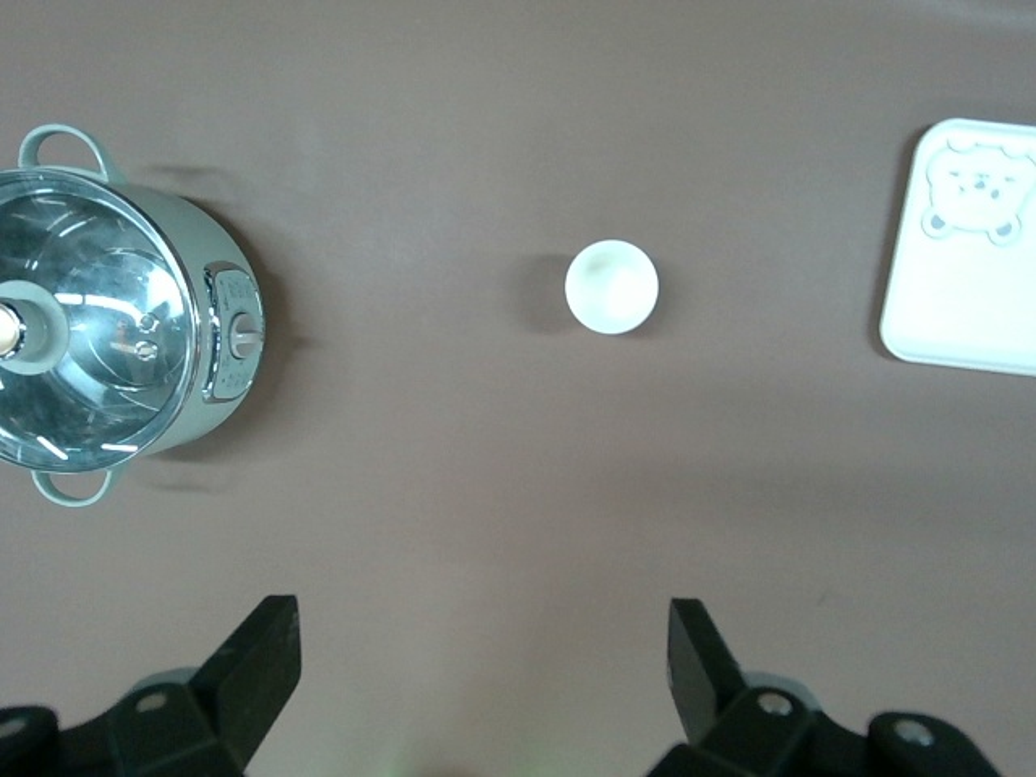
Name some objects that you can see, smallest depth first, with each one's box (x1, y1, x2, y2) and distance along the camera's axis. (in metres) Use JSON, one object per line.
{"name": "electric cooking pot", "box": [0, 125, 264, 507], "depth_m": 0.556}
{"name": "white plastic tray", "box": [881, 120, 1036, 376], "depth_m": 0.588}

